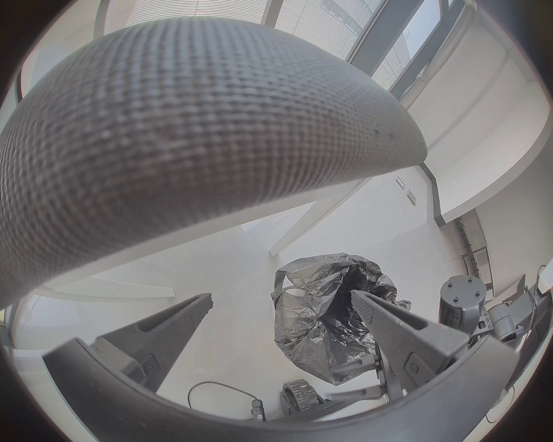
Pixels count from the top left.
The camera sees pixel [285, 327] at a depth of 18.0 cm.
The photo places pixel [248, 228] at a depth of 48.3 cm.
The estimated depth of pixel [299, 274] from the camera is 23.0 cm.
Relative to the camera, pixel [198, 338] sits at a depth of 30.2 cm.
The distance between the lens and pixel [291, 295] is 20.8 cm.
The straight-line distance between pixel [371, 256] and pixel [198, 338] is 70.8 cm.
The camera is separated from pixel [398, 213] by 82.4 cm.
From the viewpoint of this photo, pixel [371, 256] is 59.2 cm away.
